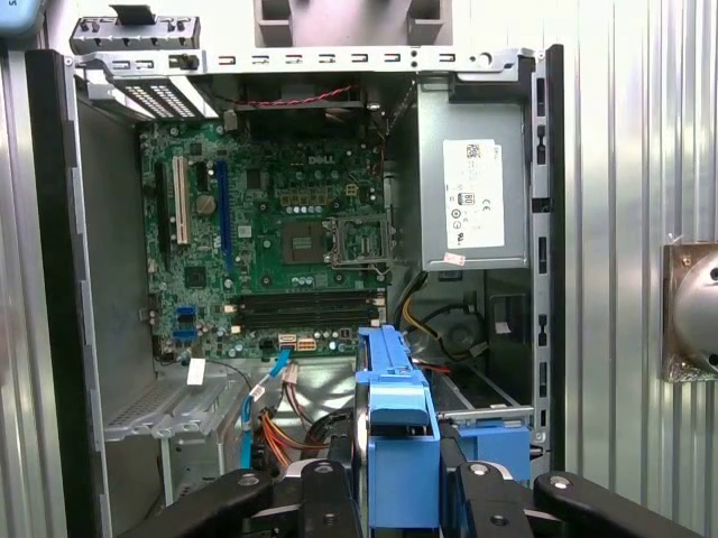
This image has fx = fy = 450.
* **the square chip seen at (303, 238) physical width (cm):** 4
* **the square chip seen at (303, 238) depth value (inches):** 18
